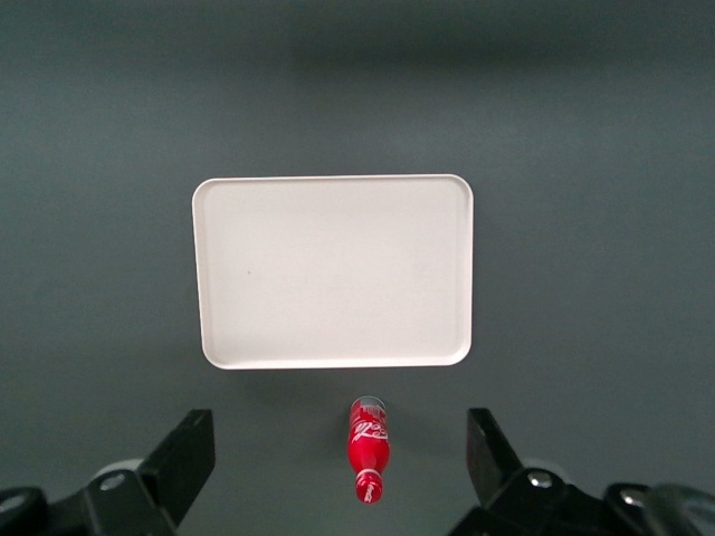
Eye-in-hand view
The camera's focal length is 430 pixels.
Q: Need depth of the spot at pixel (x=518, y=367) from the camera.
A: Around 62.2 centimetres.
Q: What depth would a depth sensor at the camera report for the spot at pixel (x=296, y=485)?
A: The camera is 64.1 centimetres from the spot at pixel (x=296, y=485).
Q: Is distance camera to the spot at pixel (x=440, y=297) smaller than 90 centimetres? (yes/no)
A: yes
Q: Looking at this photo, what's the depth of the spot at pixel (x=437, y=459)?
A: I'd estimate 63.9 centimetres.
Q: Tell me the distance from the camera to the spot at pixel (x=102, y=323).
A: That's 60.1 centimetres.
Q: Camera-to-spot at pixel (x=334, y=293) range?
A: It's 60.3 centimetres away.
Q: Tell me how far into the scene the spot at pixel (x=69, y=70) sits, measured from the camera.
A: 55.7 centimetres or so.
